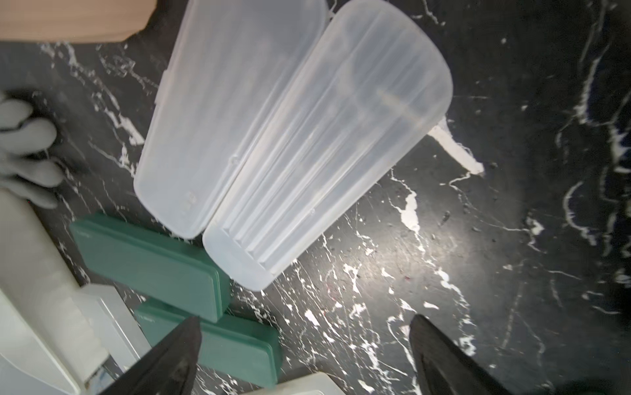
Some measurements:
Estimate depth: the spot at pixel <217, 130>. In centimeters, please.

~16.3 cm

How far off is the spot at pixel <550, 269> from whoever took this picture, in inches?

~5.6 in

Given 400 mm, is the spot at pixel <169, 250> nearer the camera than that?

yes

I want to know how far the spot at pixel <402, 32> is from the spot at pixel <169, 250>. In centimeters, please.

~24.9 cm

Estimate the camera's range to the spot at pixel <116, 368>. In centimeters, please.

~45.1 cm

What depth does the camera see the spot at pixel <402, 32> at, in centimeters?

~11.1 cm

